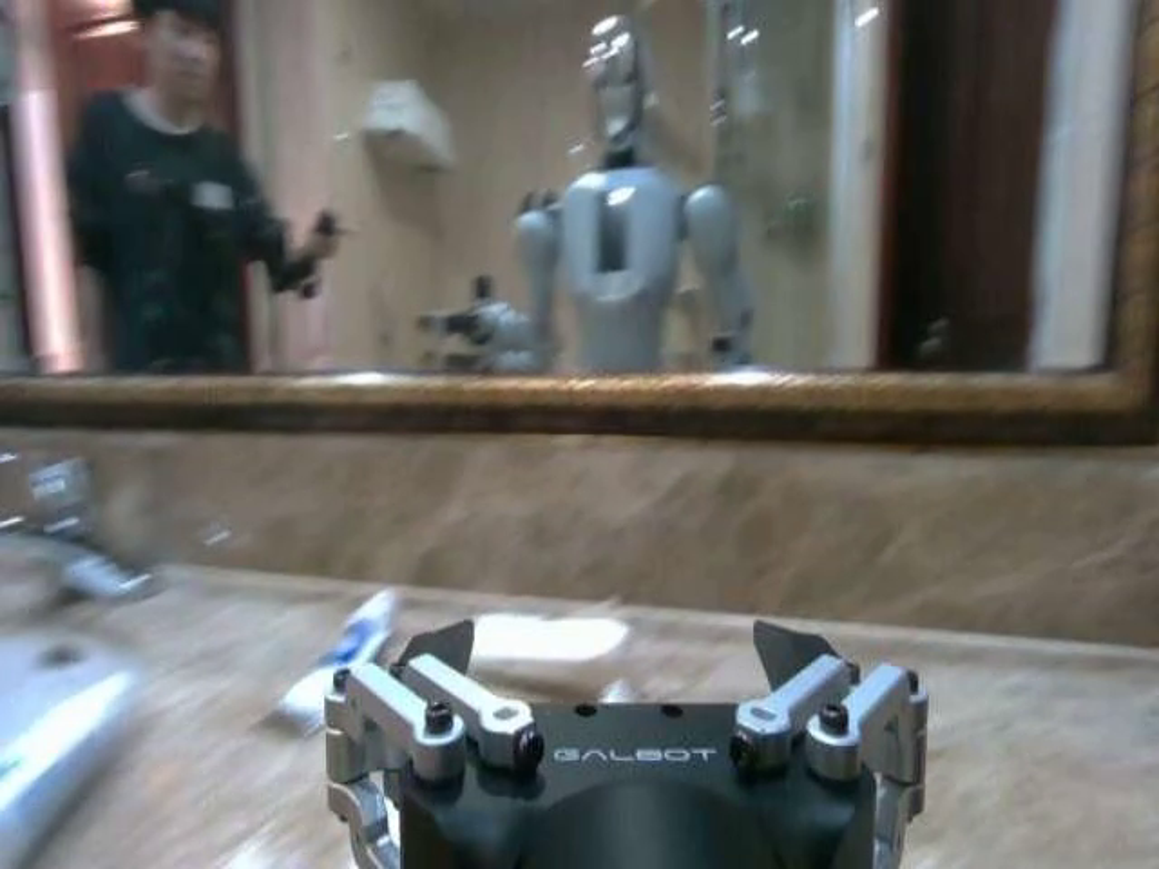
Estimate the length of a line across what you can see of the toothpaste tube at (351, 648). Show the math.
Real span ≈ 13.9 cm
Opposite edges: (290, 728), (392, 595)
Apparent span = sqrt((392 - 290)^2 + (728 - 595)^2) = 168 px
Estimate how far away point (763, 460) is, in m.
0.53
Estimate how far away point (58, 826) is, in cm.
33.0
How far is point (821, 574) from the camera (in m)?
0.52
